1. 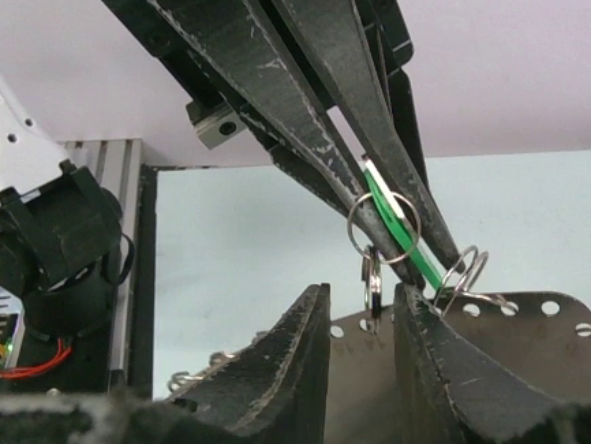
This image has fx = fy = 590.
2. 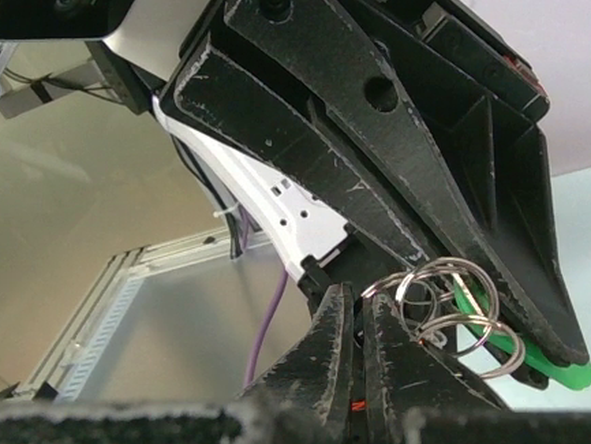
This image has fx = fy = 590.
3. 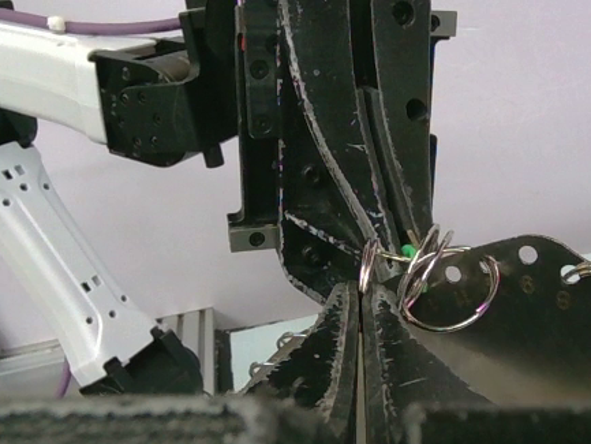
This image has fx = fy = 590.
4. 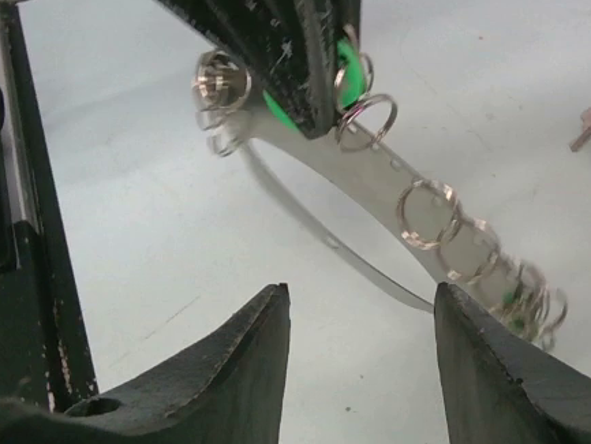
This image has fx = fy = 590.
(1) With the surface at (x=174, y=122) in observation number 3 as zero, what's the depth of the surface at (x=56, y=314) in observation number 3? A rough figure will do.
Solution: approx. 16 centimetres
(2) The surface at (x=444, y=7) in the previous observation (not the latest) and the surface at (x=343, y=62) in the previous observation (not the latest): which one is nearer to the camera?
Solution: the surface at (x=343, y=62) in the previous observation (not the latest)
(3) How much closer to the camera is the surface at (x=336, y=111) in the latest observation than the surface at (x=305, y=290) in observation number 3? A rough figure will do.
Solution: 3 centimetres
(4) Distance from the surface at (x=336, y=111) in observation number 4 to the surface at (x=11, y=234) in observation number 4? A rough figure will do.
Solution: approx. 34 centimetres
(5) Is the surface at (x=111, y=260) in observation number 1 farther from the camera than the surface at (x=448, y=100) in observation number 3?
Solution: no
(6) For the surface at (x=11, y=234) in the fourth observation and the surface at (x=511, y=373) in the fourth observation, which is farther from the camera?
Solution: the surface at (x=11, y=234) in the fourth observation
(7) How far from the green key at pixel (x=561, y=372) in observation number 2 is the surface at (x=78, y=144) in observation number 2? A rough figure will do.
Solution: approx. 110 centimetres
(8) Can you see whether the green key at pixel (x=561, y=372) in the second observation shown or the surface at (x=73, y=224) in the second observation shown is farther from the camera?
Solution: the surface at (x=73, y=224) in the second observation shown
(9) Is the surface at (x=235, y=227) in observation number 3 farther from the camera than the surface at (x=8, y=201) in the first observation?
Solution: no
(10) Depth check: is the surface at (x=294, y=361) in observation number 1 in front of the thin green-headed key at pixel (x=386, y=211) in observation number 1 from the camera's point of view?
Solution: yes
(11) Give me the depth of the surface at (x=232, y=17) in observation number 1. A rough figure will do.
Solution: approx. 14 centimetres
